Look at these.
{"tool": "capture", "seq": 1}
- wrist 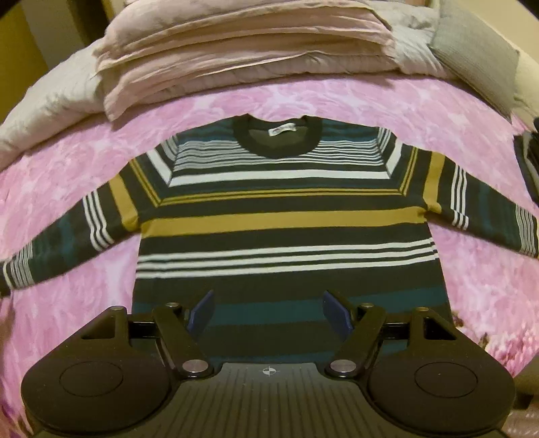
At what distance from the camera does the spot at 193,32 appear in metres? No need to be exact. 0.42
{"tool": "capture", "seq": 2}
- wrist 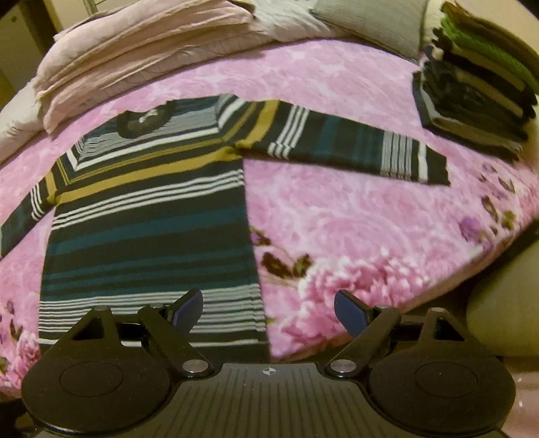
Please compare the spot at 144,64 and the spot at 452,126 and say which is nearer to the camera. spot at 452,126
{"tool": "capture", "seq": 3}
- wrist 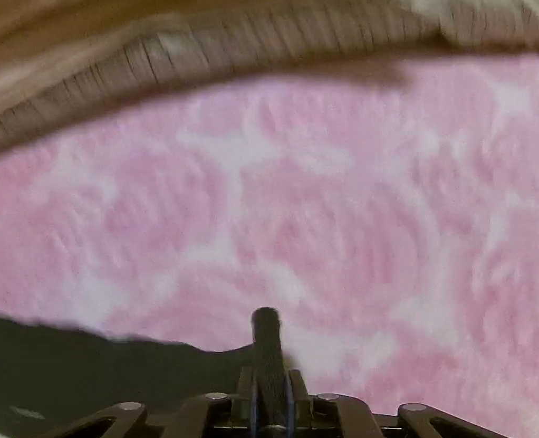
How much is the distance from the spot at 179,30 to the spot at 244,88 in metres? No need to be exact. 0.08
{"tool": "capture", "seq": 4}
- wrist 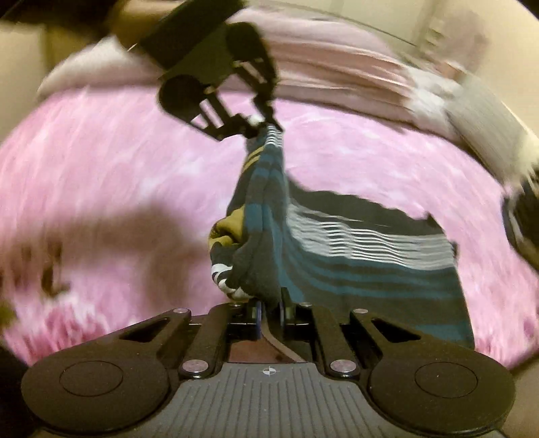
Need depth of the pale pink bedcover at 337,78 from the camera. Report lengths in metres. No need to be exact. 0.65
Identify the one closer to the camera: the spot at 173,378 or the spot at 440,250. spot at 173,378
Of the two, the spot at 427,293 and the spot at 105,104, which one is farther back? spot at 105,104
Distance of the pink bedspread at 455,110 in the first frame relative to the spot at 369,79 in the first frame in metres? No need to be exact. 0.27
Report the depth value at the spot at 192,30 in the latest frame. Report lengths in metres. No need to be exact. 0.15
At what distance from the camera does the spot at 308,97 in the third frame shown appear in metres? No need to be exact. 0.33
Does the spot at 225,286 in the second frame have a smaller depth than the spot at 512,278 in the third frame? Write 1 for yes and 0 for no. 0
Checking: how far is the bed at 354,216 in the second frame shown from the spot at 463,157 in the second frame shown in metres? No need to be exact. 0.35
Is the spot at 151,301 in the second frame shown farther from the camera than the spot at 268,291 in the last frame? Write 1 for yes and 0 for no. 1
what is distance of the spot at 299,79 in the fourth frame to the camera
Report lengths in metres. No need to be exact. 0.65
